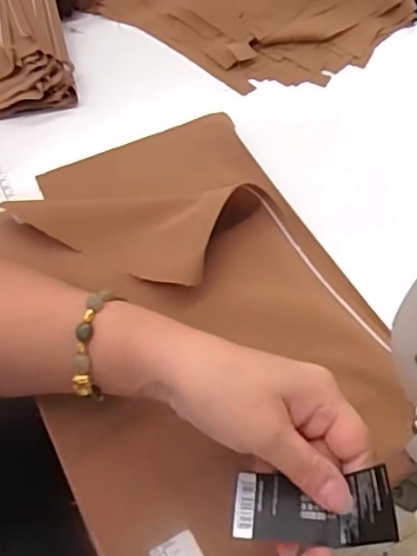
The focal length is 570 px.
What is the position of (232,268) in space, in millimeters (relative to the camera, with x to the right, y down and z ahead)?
(19, -8, 441)

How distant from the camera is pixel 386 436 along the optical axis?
37.5cm

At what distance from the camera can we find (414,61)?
0.595 meters

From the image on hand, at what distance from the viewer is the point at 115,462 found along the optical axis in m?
0.379

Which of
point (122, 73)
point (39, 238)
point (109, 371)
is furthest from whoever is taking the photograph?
point (122, 73)

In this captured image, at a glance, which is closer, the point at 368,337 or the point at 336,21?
the point at 368,337

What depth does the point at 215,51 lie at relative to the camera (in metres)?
0.587

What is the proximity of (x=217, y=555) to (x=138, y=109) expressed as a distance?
1.344 ft

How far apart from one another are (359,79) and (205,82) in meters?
0.163

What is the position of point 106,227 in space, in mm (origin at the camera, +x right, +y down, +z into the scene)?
(-83, -42, 464)

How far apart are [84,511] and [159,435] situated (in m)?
0.062

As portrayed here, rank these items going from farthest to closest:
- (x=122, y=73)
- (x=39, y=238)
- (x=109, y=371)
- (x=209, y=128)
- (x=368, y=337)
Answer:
(x=122, y=73)
(x=209, y=128)
(x=39, y=238)
(x=368, y=337)
(x=109, y=371)

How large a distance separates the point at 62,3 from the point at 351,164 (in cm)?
36.2

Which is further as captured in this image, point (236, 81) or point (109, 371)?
point (236, 81)

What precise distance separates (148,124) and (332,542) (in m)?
0.415

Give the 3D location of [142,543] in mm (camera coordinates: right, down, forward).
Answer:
(-39, 157, 354)

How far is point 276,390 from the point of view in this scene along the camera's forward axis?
1.010 ft

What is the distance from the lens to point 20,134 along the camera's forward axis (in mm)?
550

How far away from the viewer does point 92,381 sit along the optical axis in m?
0.349

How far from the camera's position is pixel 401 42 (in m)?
0.611

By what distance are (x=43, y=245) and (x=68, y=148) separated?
0.149m

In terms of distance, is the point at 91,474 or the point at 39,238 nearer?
the point at 91,474

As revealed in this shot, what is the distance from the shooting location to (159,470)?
0.379 meters
